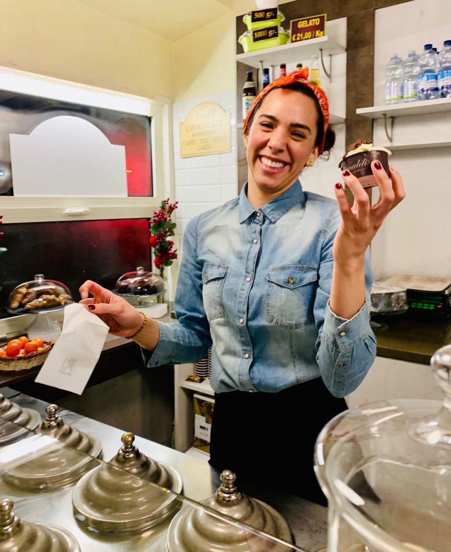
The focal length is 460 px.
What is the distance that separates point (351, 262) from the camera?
82 centimetres

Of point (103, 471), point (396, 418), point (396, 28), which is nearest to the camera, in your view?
point (396, 418)

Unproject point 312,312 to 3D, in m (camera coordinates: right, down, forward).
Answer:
(0.21, 0.09, 1.13)

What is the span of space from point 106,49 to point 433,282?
87.6 inches

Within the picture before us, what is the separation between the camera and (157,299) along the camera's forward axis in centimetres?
312

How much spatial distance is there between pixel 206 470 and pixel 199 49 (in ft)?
9.03

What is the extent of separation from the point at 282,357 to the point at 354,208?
0.52m

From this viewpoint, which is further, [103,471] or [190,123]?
[190,123]

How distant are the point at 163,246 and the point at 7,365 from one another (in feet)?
4.18

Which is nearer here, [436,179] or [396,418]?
[396,418]

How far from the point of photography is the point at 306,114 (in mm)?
1184

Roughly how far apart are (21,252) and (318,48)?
6.27 ft

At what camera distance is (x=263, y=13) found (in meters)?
2.38

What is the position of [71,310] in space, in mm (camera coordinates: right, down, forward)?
(-324, 73, 968)

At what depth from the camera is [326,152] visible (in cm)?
248

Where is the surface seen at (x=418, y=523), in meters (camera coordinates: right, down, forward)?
(0.18, 0.23, 0.43)

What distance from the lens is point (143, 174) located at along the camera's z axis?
125 inches

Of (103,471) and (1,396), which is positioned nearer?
(103,471)

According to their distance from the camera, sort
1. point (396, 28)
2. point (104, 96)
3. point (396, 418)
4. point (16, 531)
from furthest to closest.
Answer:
1. point (104, 96)
2. point (396, 28)
3. point (16, 531)
4. point (396, 418)

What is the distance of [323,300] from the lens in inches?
41.7

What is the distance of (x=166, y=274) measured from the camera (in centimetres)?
333

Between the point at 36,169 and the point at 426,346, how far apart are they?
2145 millimetres

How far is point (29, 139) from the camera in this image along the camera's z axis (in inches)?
97.3
